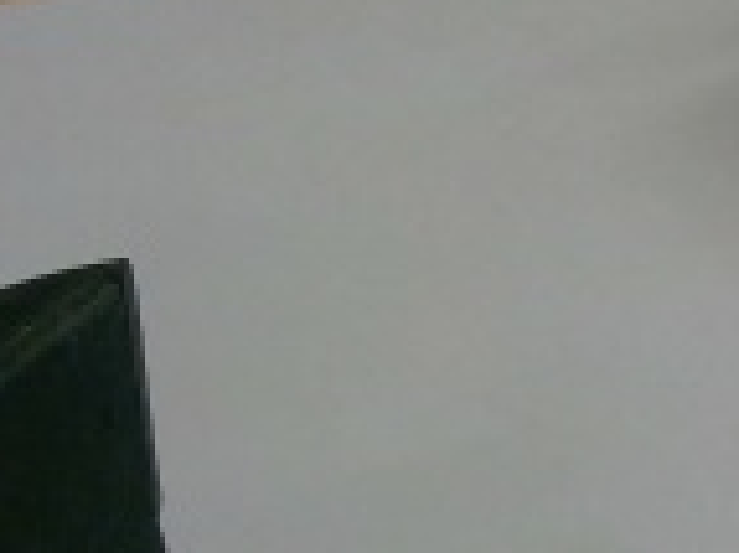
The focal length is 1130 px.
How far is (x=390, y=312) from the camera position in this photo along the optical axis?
0.26 meters

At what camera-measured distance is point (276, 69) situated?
1.132 feet

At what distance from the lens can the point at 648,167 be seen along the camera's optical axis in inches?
11.15

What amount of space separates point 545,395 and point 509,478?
2.2cm

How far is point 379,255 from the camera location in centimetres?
27.1

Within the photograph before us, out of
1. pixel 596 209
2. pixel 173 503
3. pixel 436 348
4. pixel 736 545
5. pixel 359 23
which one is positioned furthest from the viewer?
pixel 359 23

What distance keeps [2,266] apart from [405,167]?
99 mm

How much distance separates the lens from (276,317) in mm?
259

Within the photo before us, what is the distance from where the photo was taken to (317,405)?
23.6 centimetres

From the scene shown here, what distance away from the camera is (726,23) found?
1.108ft

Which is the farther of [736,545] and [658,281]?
[658,281]

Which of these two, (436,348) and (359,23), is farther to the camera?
(359,23)

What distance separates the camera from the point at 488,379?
234 millimetres

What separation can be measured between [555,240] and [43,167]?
0.458 ft

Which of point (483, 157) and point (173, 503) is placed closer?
point (173, 503)

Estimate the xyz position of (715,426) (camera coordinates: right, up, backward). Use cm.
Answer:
(6.8, -3.0, -21.4)

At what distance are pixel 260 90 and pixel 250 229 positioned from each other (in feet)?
0.22

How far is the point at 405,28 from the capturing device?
358 millimetres

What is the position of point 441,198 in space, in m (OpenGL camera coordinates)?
(0.019, 0.019, -0.284)

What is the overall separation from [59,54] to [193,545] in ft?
0.67

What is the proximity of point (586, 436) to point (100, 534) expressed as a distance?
0.482 feet

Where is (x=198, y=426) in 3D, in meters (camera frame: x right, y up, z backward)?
(-0.033, -0.030, -0.237)

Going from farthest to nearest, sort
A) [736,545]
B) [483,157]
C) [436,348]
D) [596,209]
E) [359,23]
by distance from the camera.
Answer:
[359,23], [483,157], [596,209], [436,348], [736,545]
